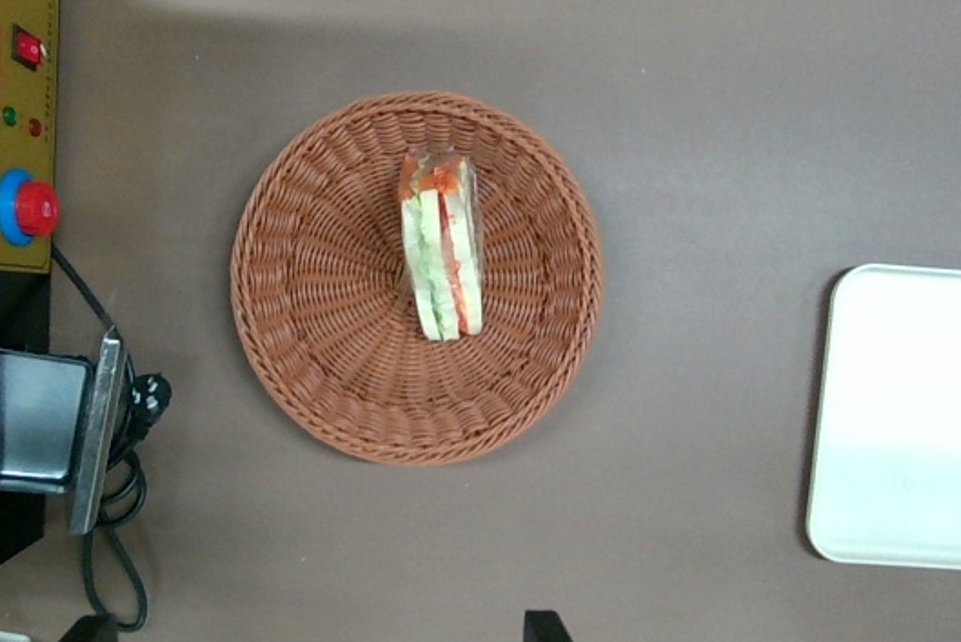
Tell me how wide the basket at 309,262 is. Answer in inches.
approximately 11.4 in
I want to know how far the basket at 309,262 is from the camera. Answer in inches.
approximately 23.2 in
